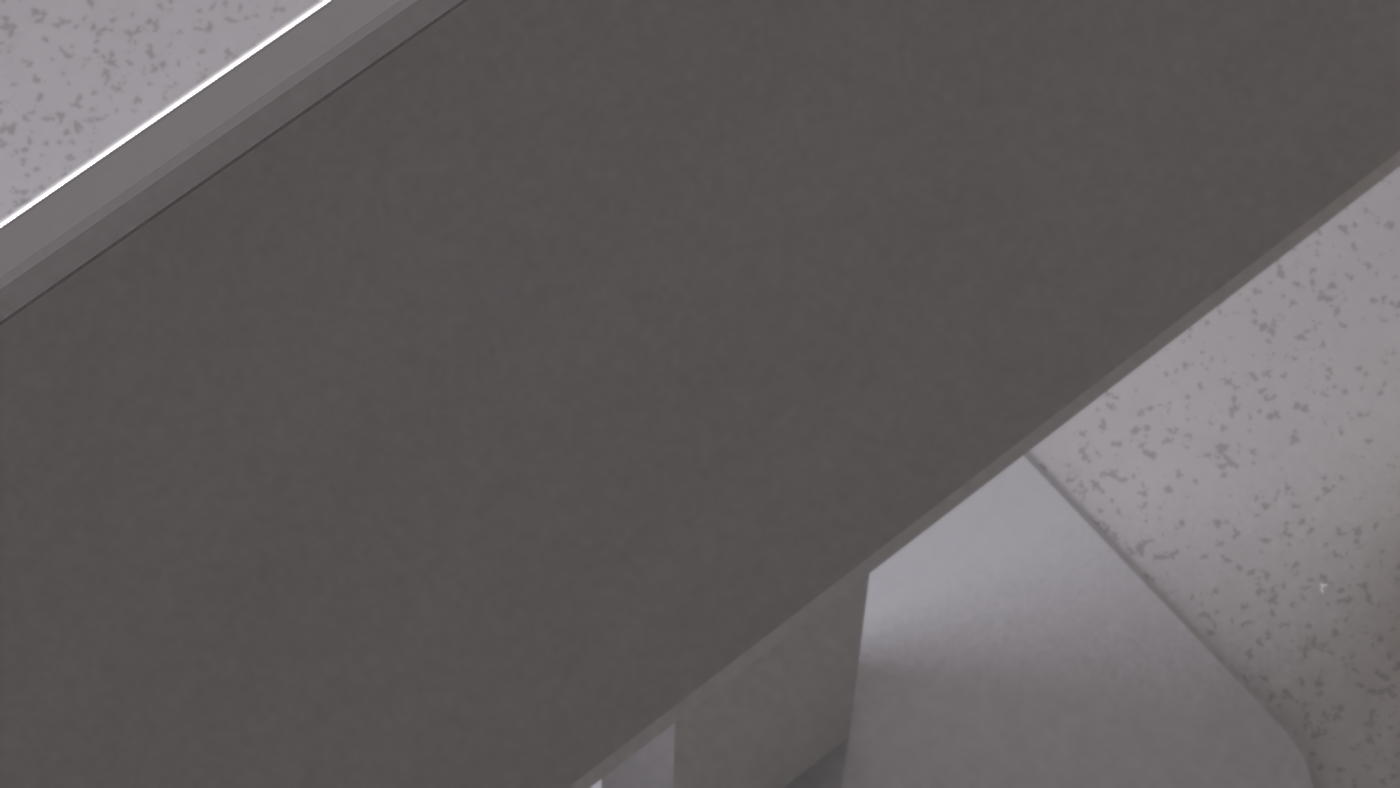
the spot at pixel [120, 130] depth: 46.3 inches
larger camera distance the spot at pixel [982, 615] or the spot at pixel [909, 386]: the spot at pixel [982, 615]
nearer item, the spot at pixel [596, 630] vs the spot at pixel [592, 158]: the spot at pixel [592, 158]
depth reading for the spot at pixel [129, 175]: 24.6 inches
